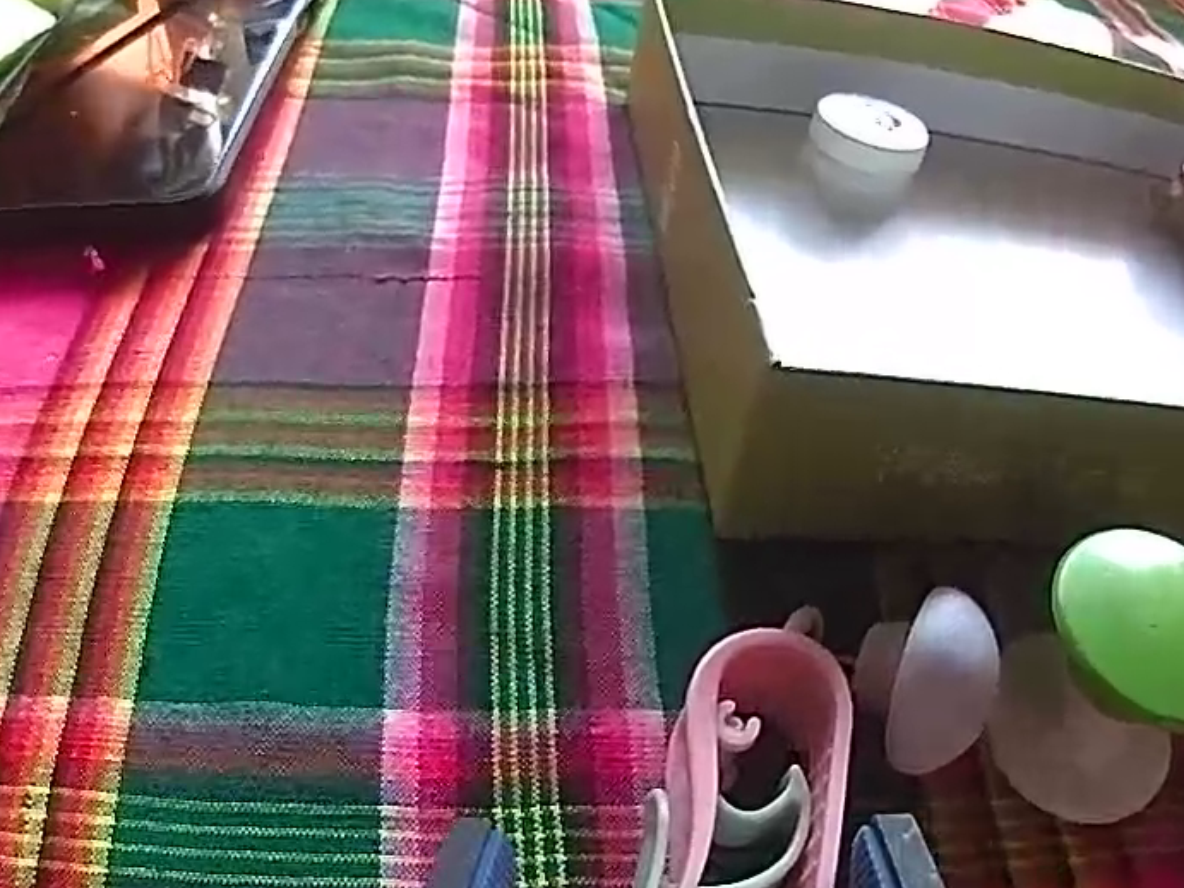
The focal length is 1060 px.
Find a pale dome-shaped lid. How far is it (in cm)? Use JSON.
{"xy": [943, 678], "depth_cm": 13.5}
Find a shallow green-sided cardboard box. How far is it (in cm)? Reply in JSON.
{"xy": [1025, 443], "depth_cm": 15.4}
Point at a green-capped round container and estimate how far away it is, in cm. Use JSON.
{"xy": [1154, 626], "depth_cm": 13.3}
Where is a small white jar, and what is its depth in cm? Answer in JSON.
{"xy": [866, 146], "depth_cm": 21.9}
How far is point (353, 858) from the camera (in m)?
0.128
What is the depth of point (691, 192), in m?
0.179
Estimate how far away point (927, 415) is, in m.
0.147
